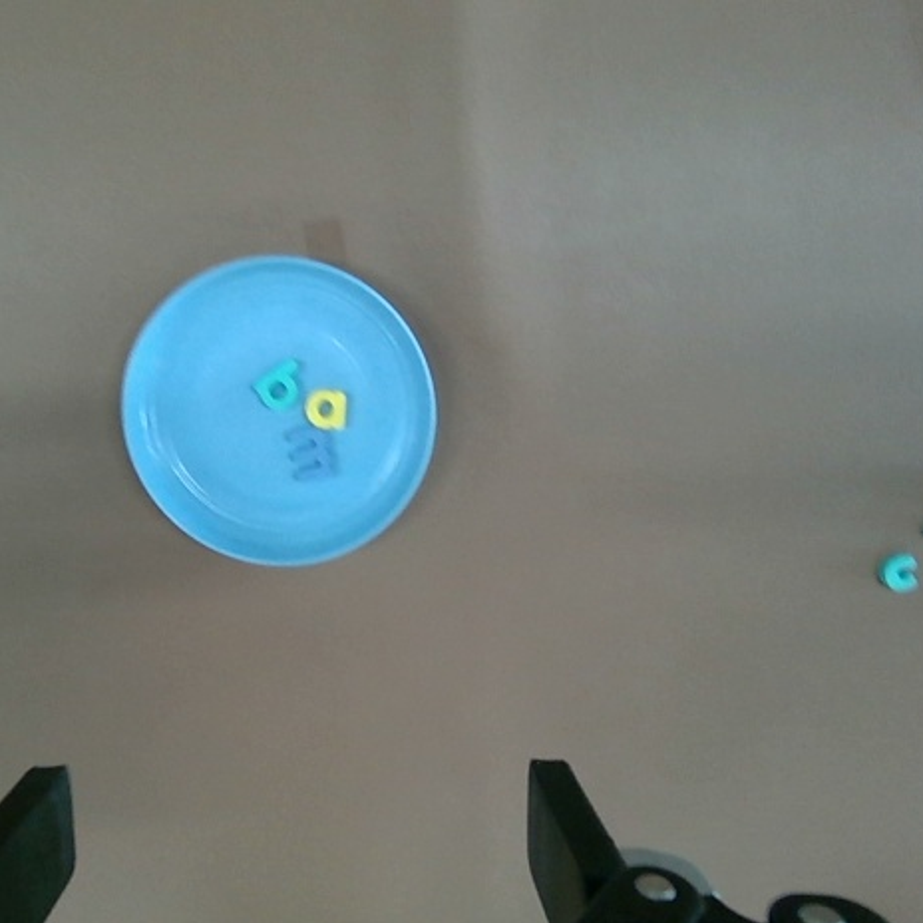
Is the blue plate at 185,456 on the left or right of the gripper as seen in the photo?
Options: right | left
left
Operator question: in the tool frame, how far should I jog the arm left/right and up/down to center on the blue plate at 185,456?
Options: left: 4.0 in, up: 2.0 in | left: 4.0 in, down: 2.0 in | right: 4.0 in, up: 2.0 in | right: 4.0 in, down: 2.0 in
left: 4.0 in, up: 2.0 in
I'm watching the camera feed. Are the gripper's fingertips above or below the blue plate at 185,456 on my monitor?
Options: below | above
below
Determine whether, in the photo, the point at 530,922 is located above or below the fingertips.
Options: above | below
below
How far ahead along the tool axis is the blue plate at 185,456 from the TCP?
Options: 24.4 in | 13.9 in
13.9 in
